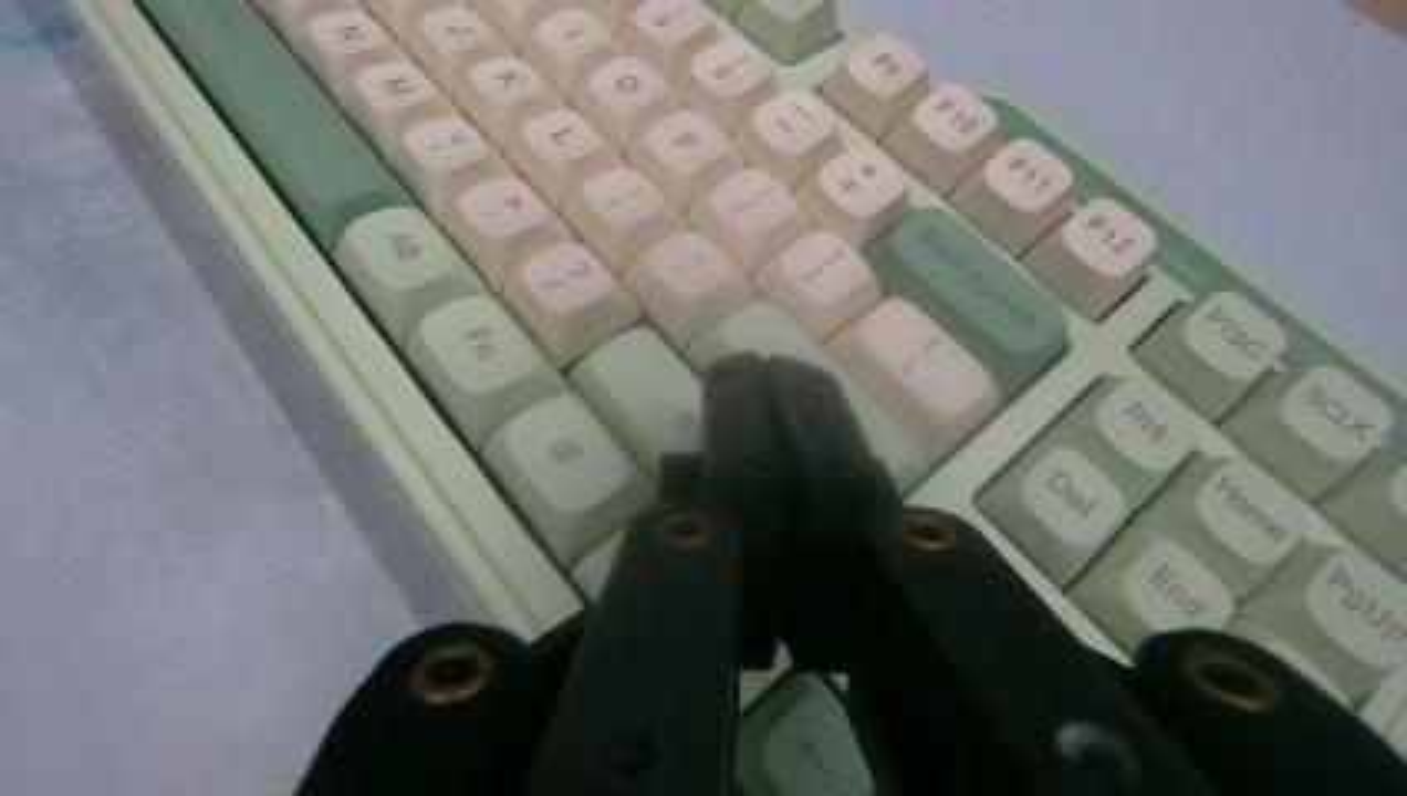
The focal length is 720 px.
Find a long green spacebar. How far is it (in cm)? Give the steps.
Location: (323, 170)
Endpoints: (235, 133), (309, 76)
Size in pixels = √((309 - 235)² + (133 - 76)²) = 93 px
Physical size ≈ 1.7 cm
Depth = focal length × physical size / size in pixels = 720 × 1.7 / 93 = 13.2 cm
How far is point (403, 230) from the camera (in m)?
0.122
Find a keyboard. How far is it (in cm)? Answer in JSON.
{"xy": [549, 197], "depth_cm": 13.4}
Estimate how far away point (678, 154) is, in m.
0.138
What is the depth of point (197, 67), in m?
0.142
